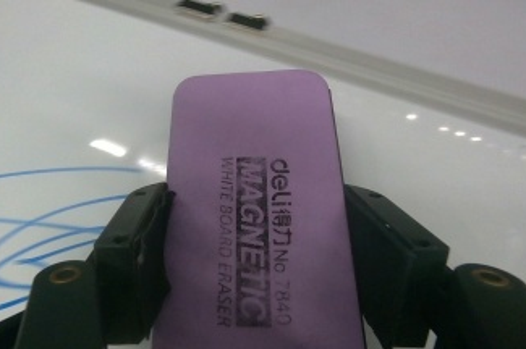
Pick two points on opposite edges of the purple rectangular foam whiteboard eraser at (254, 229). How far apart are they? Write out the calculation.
True size ≈ 4.4 cm
Edges: (169, 229), (347, 229)
Size in pixels = 347 - 169 = 178 px
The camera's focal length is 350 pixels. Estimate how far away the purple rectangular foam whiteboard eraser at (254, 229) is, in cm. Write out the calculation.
Distance from the camera = focal length · true size / size in pixels = 350 · 4.4 / 178 = 8.7 cm
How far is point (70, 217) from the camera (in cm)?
12.9
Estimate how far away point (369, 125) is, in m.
0.140
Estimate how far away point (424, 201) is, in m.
0.127
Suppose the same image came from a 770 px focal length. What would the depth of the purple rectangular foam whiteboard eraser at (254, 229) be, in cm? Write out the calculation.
Distance from the camera = focal length · true size / size in pixels = 770 · 4.4 / 178 = 19.0 cm
